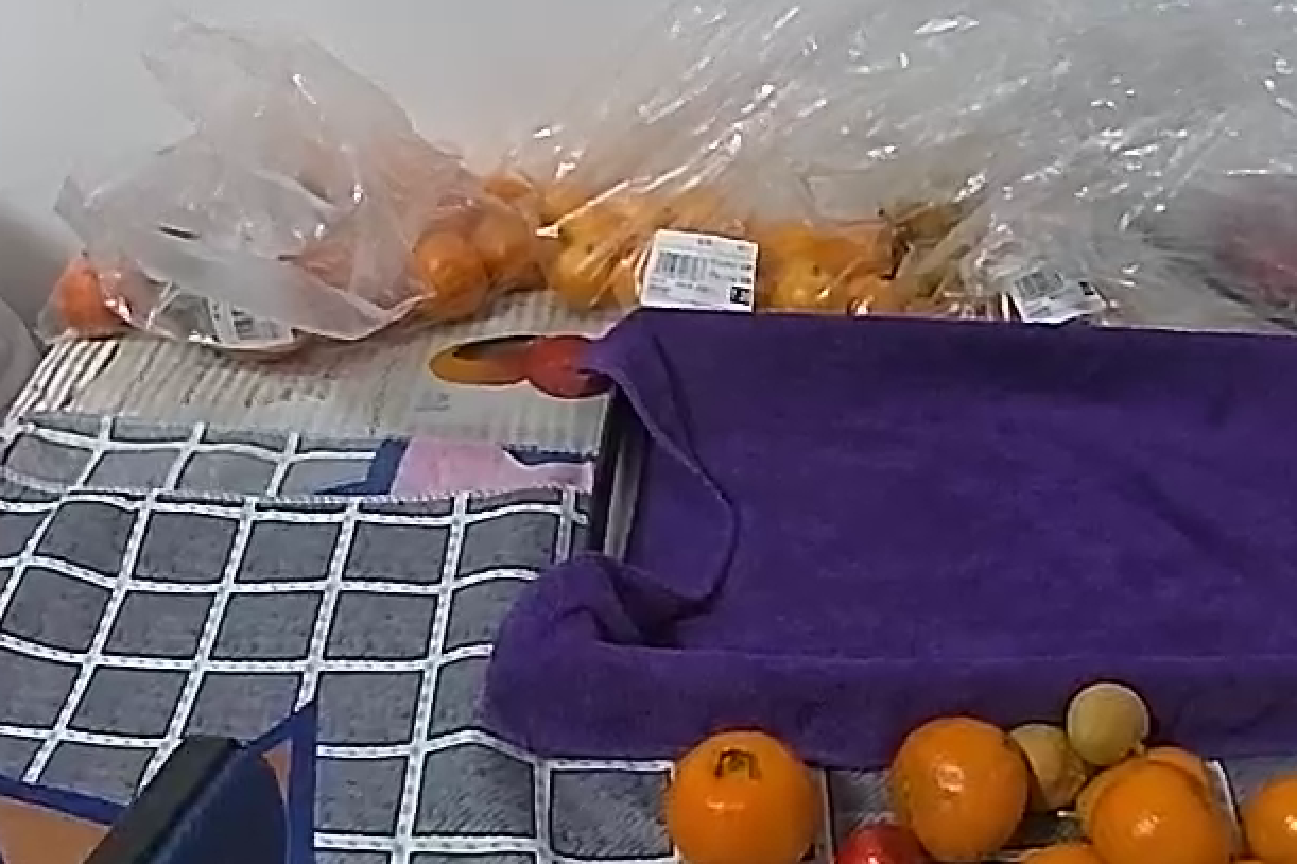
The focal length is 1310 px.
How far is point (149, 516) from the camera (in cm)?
45.1
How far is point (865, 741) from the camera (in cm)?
38.3
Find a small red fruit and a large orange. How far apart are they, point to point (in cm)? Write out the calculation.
Small red fruit: at (879, 862), depth: about 34.1 cm
Large orange: at (952, 784), depth: about 35.0 cm
Offset in the image plane: about 2.8 cm
Depth offset = 35.0 - 34.1 = 0.9 cm
Total distance = sqrt(offset in the image plane^2 + depth offset^2) = sqrt(2.8^2 + 0.9^2) = 2.9 cm
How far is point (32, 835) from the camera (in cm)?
32.2
